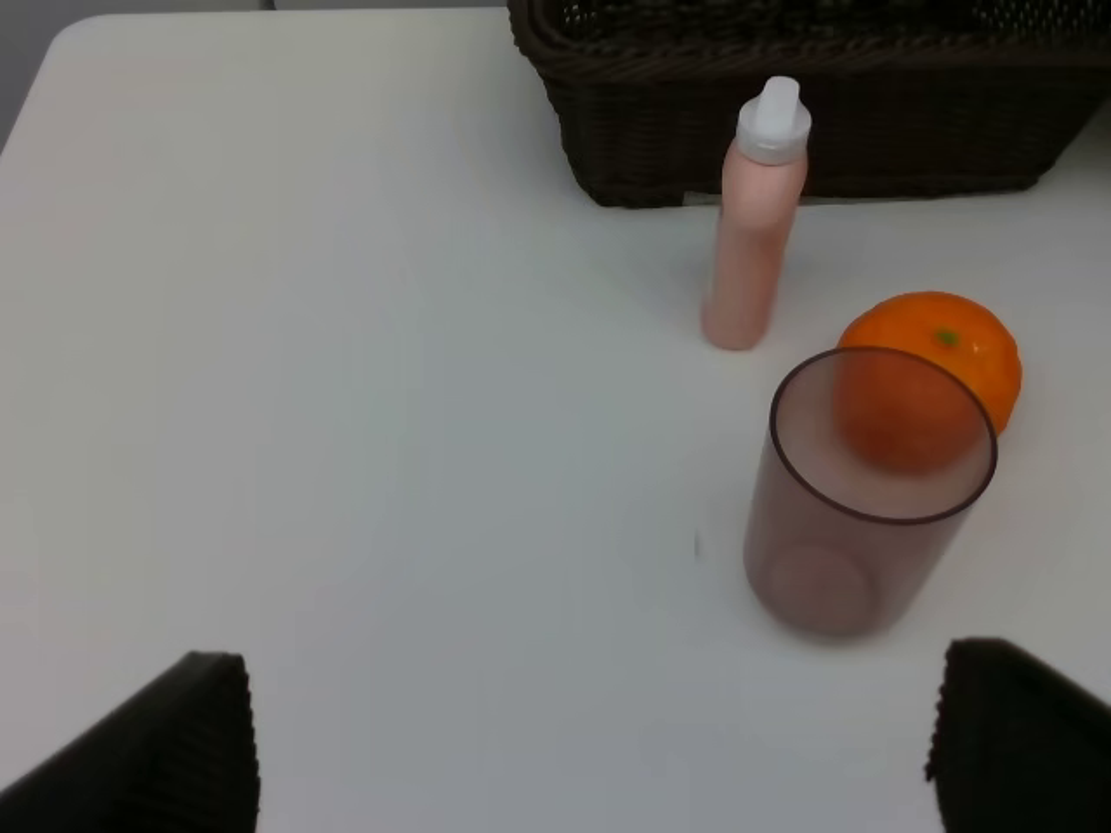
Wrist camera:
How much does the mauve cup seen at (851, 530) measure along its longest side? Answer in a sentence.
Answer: It measures roughly 10.5 cm.
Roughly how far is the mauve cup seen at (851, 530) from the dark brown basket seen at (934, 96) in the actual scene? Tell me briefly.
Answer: Just about 24.7 cm.
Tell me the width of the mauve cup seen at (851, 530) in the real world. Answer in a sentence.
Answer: My estimate is 6.4 cm.
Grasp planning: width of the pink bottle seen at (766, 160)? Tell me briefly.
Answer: The pink bottle seen at (766, 160): about 2.9 cm.
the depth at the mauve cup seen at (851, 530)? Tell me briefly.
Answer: Somewhere near 32.3 cm.
